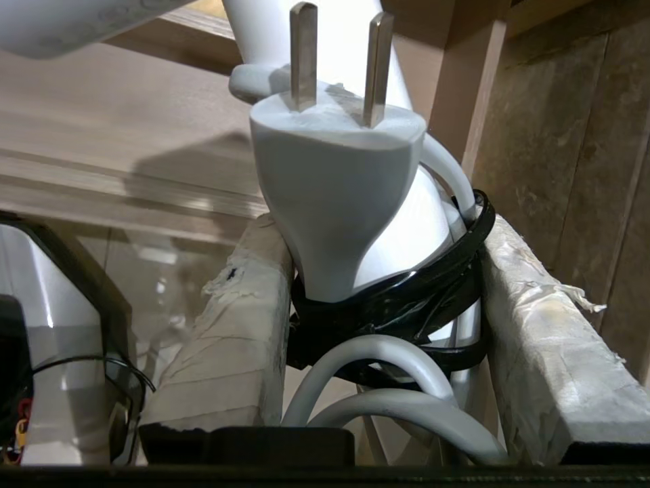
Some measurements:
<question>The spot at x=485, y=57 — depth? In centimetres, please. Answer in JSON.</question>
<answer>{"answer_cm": 54.0}</answer>
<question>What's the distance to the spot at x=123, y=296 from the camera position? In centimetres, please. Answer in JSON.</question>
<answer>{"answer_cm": 73.9}</answer>
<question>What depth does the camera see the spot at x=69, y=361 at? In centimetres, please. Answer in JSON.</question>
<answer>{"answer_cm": 58.0}</answer>
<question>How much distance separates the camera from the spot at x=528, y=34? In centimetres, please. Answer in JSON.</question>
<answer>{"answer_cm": 55.0}</answer>
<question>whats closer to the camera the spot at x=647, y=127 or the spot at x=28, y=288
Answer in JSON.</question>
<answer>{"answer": "spot at x=647, y=127"}</answer>
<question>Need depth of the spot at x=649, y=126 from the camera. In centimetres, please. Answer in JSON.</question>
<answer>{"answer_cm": 37.2}</answer>
